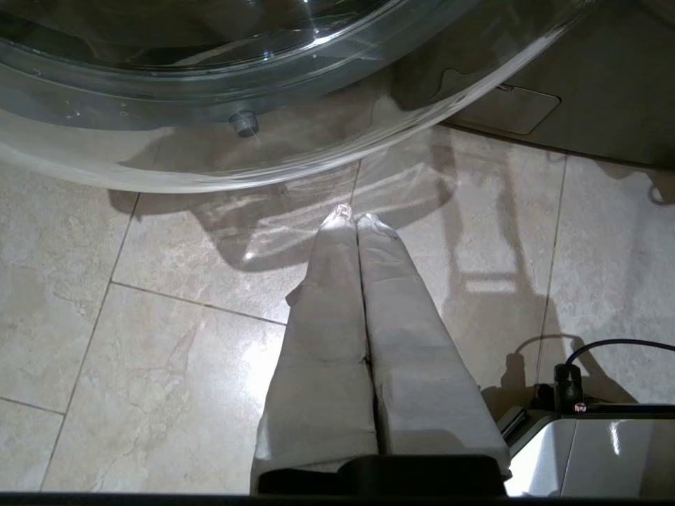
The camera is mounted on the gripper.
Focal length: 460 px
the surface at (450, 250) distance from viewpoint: 742 mm
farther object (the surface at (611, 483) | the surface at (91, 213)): The surface at (91, 213)
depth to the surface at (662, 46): 526 mm
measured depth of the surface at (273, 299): 707 mm
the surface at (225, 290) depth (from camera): 706 mm
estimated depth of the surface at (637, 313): 733 mm
